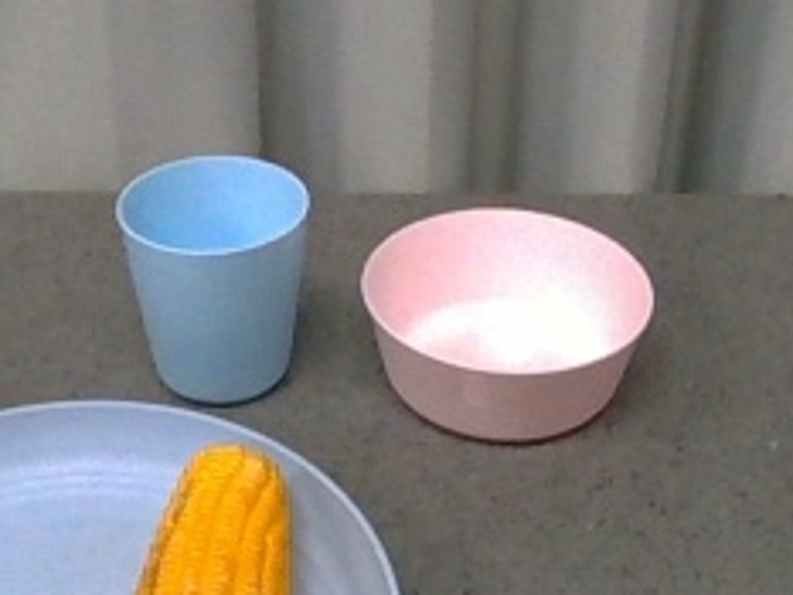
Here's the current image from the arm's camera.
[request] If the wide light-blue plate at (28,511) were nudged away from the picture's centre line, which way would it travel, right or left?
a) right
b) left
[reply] b
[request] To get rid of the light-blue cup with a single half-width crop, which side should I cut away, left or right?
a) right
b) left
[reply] b
